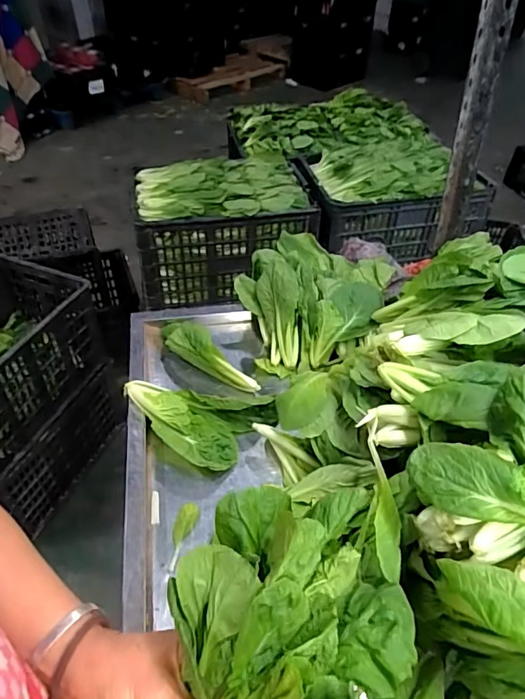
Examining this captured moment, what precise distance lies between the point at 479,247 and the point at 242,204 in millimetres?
686

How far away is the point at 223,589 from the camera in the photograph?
0.294 m

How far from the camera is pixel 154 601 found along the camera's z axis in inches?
17.07

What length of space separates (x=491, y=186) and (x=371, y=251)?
82.6 centimetres

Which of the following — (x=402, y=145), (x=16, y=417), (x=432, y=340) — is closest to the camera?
(x=432, y=340)

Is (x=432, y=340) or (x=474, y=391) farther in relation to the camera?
(x=432, y=340)

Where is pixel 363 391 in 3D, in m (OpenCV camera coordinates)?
(0.101, 0.042, 0.477)

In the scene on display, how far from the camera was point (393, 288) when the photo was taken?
2.253 feet

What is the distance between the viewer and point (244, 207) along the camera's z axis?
1.185 meters

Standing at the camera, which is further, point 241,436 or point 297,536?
point 241,436

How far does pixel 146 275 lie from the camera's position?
1.248m

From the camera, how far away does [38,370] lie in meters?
1.200

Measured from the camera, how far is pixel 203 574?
303mm

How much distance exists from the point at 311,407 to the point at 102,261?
157.0 centimetres

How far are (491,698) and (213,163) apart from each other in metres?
1.253

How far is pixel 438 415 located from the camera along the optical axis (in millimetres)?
387

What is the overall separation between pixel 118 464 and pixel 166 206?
80.8cm

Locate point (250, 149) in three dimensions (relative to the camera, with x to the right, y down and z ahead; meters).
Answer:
(-0.036, -0.617, 1.471)

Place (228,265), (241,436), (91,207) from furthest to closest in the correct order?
(91,207), (228,265), (241,436)

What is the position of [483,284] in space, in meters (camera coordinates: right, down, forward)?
(0.225, -0.066, 0.484)

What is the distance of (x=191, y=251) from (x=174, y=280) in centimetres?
9.6

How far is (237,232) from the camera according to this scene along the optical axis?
122.6 centimetres

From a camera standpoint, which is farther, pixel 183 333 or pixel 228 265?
pixel 228 265
